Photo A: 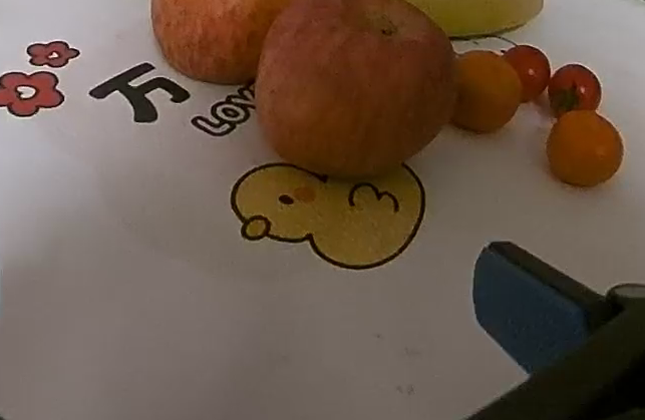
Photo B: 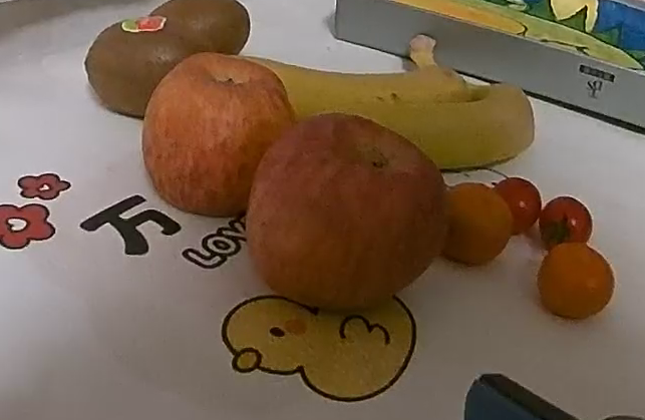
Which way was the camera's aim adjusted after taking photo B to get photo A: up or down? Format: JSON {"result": "down"}
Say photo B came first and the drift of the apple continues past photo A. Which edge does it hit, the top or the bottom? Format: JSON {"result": "the top"}
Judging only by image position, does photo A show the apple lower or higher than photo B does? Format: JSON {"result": "higher"}
